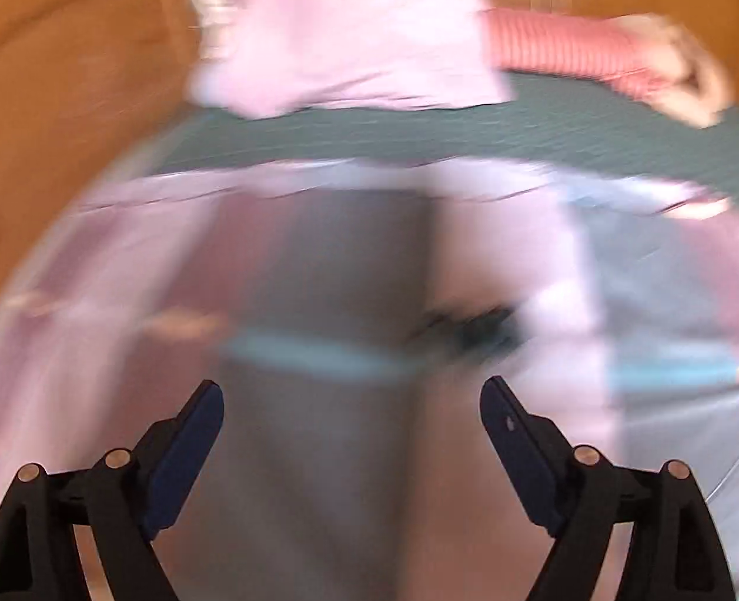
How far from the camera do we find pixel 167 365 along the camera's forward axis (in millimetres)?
266

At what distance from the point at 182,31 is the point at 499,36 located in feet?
2.24

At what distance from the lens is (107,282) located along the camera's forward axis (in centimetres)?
34.6

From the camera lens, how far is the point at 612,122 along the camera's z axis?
1.420 ft

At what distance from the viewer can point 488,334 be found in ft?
0.81

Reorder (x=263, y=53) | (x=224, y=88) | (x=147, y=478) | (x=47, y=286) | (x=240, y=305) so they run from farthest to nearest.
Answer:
1. (x=224, y=88)
2. (x=263, y=53)
3. (x=47, y=286)
4. (x=240, y=305)
5. (x=147, y=478)

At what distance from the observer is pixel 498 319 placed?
0.25 meters

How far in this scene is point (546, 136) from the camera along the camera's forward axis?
41.2cm

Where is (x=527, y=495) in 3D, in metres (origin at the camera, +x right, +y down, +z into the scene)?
(0.041, 0.050, 0.077)

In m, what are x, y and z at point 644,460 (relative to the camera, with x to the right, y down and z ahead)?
(0.180, 0.106, 0.168)

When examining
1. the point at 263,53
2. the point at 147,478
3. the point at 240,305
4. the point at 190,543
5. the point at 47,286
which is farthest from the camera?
the point at 263,53

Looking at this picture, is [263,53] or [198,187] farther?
[263,53]

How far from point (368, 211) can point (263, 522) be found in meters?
0.29

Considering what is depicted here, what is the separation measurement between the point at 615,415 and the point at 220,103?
81.5 cm

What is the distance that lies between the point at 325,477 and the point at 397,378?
3.18 inches

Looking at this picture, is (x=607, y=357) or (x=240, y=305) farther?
(x=240, y=305)

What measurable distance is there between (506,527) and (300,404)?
15.5 cm

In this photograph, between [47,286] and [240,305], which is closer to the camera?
[240,305]

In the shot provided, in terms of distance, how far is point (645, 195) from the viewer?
314 mm

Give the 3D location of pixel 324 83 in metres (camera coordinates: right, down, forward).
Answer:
(-0.070, -0.347, 0.503)

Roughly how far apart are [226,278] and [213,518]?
21.3cm

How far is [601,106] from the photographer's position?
47.0cm

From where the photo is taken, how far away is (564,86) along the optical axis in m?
0.53
